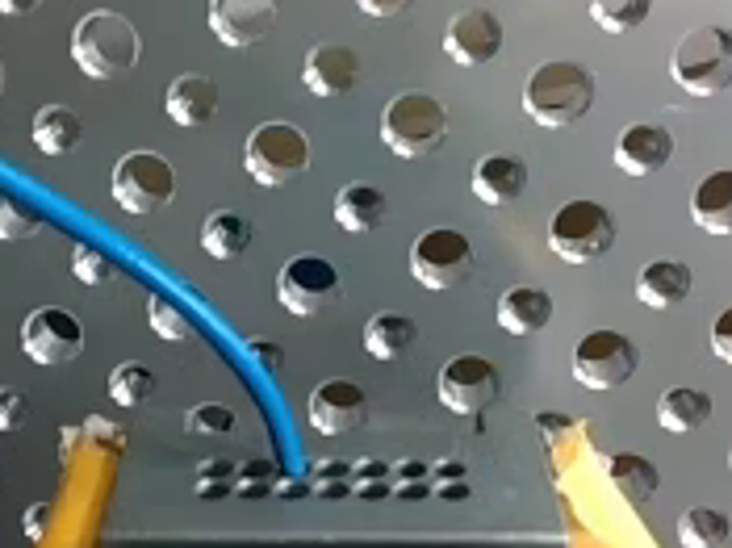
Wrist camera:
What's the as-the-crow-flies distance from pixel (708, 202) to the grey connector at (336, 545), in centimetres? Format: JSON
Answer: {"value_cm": 10.1}
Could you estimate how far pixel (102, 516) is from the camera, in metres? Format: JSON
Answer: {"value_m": 0.118}
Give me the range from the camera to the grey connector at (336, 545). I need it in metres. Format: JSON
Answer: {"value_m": 0.108}
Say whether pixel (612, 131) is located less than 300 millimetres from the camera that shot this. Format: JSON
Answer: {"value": true}
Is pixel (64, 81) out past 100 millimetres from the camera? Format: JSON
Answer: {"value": true}
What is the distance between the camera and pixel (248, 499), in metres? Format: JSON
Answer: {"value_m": 0.114}
